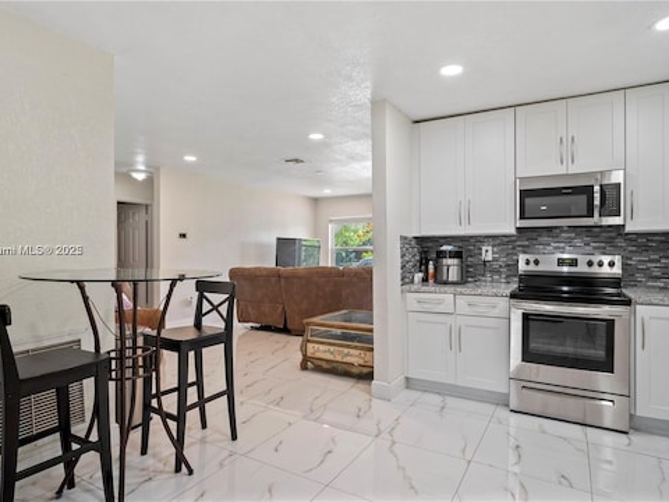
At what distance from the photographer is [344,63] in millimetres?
2562

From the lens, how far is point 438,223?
3508 mm

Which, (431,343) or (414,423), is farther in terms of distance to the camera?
(431,343)

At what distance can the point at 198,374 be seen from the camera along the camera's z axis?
2477mm

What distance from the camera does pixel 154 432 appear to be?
264cm

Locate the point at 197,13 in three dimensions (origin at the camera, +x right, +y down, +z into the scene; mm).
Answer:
(-677, -1178, 2053)

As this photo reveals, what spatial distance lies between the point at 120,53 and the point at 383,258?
219 cm

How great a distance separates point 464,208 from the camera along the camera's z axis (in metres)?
3.39

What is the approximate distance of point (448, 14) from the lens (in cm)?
200

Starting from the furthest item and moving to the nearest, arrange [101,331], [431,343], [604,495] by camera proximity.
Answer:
[431,343] > [101,331] > [604,495]

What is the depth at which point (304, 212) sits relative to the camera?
8.99 m

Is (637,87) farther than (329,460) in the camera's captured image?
Yes

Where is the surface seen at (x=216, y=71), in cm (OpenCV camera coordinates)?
(-78, -119, 274)

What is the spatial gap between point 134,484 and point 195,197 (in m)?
5.14

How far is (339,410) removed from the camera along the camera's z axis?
299 cm

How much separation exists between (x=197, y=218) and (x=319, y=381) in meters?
4.05

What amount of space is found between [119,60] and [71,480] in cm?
237

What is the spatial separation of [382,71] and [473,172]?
121 centimetres

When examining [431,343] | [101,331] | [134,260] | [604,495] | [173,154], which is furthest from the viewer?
[134,260]

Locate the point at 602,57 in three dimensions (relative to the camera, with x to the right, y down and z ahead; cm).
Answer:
(161, -115, 238)

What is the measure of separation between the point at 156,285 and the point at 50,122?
4.42m

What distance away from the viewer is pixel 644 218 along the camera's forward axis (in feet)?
9.11

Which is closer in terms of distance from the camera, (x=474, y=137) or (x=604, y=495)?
(x=604, y=495)
